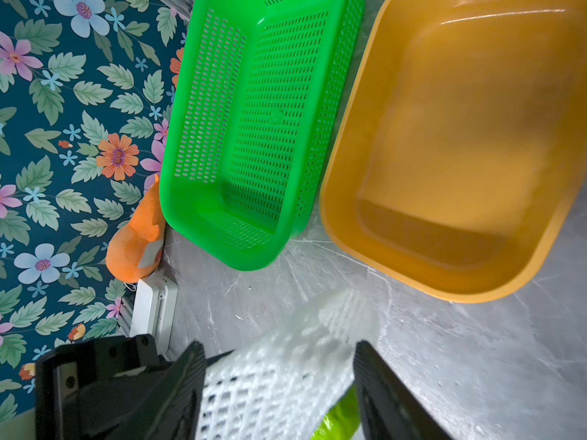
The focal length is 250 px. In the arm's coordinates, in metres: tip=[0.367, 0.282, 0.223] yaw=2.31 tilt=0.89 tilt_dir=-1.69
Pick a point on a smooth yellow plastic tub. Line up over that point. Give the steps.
Smooth yellow plastic tub: at (479, 115)
Going straight down, the gripper lands at: (401, 295)
Error right in the picture: about 0.077 m
Error up in the picture: about 0.156 m
Picture right, in the arm's axes = (cos(yaw), sin(yaw)) = (cos(2.31), sin(2.31)) = (-0.674, 0.739)
Picture up, in the arm's axes = (-sin(yaw), cos(yaw)) = (-0.739, -0.674)
Move = error right * picture right + error up * picture up = 0.077 * (-0.674, 0.739) + 0.156 * (-0.739, -0.674) = (-0.167, -0.048) m
Target = tip + move = (0.367, 0.282) + (-0.167, -0.048) = (0.200, 0.234) m
Length of the move = sqrt((-0.167)^2 + (-0.048)^2) = 0.174 m
Lined up before moving (within 0.02 m)? 0.174 >= 0.02, so no
